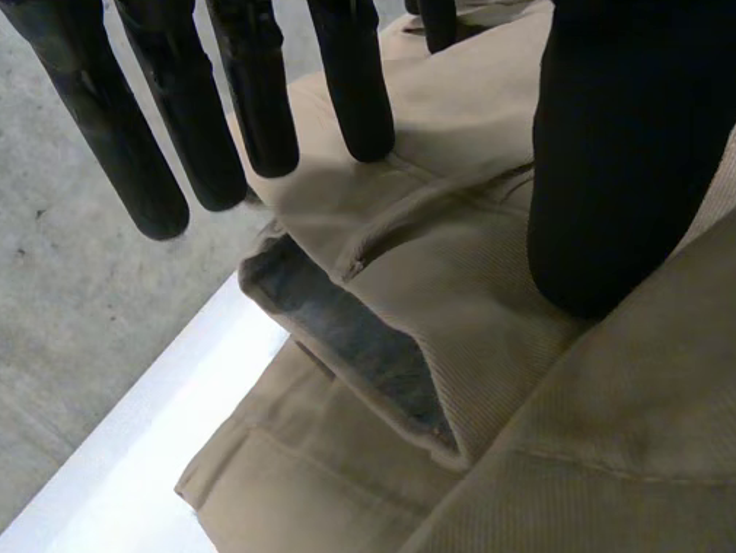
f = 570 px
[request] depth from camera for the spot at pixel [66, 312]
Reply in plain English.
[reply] I'd estimate 49.7 centimeters.
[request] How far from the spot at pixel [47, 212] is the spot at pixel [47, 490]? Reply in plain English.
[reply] Close to 24.0 centimeters.
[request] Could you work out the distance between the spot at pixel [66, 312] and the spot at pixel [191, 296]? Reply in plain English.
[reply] 11.8 centimeters or so.
